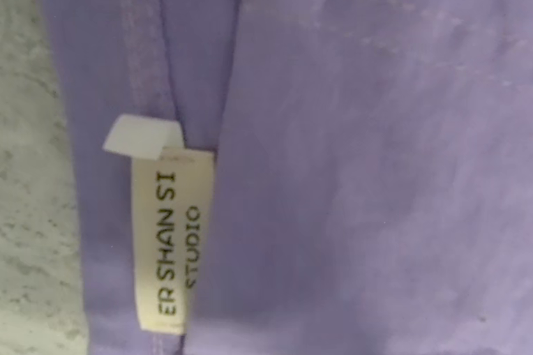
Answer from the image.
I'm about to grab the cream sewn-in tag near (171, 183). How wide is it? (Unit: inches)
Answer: 0.6 in.
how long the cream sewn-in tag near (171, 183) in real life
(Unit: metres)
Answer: 0.042 m.
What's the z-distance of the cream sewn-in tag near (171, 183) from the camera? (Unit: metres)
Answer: 0.096 m.
